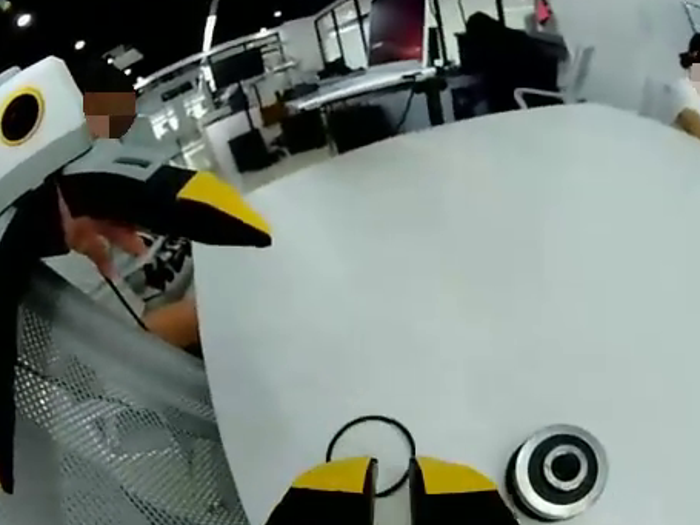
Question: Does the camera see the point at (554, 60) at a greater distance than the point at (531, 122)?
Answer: yes

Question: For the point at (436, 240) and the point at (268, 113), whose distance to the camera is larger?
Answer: point at (268, 113)

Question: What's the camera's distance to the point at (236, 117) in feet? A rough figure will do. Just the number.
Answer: 10

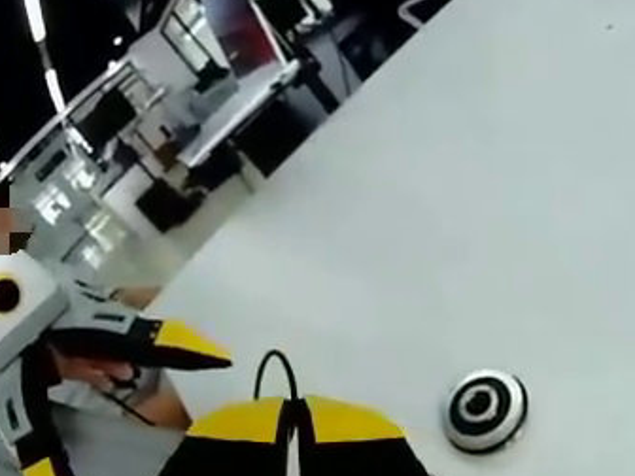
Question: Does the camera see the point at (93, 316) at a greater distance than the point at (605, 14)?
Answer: no

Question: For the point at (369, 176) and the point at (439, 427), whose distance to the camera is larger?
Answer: point at (369, 176)

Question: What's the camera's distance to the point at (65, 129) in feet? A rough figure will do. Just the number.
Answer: 13

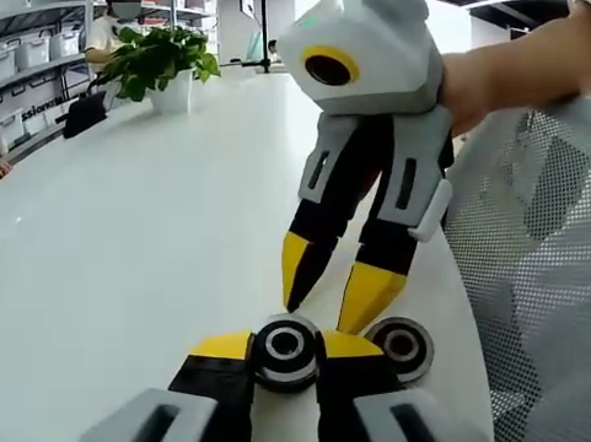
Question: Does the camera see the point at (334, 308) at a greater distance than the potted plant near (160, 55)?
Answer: no

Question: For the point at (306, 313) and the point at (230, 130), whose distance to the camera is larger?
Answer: point at (230, 130)

